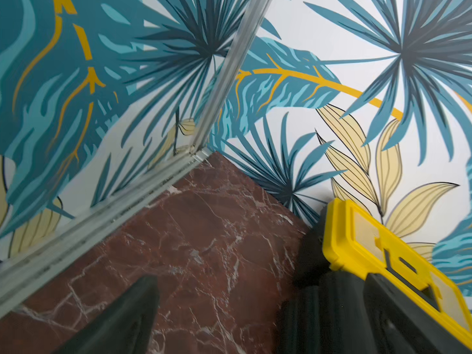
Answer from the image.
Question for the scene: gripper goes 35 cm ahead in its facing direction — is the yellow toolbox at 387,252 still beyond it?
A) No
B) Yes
A
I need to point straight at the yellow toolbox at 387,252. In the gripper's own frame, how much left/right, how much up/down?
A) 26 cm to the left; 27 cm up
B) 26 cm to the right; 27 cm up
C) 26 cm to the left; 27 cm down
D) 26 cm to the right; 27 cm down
D
